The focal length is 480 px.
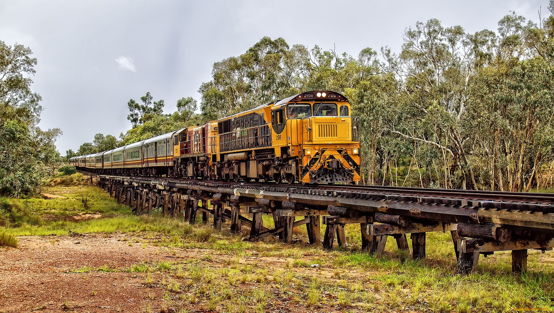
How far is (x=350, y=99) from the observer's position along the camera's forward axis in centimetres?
3672

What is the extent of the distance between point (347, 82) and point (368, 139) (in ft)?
21.5

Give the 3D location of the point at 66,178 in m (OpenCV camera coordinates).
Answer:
(-28.35, 2.92, 64.56)

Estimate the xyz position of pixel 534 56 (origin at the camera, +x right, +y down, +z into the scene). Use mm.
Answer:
(18563, -7245, 34531)

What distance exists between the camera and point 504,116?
1118 inches

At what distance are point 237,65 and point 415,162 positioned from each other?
2285 cm

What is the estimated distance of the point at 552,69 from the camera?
24422 millimetres

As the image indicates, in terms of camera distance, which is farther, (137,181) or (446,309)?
(137,181)

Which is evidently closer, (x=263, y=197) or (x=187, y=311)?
(x=187, y=311)

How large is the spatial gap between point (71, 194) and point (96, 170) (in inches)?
897

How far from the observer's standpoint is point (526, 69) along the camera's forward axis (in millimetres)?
25812

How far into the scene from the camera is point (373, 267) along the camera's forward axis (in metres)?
10.2

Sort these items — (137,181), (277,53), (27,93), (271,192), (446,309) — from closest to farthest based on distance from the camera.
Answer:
(446,309) < (271,192) < (137,181) < (27,93) < (277,53)

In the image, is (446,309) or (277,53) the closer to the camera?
(446,309)

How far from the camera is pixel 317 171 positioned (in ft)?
53.7

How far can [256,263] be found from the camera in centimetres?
1180

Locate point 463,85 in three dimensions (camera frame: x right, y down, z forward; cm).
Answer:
(1388, -528, 3566)

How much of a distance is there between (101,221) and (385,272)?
20.5 meters

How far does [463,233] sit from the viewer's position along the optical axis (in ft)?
27.3

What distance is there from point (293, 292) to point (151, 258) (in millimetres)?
5811

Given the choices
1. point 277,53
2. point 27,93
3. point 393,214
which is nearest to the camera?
point 393,214

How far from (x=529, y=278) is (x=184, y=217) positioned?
62.5 feet

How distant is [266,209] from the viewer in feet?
52.3
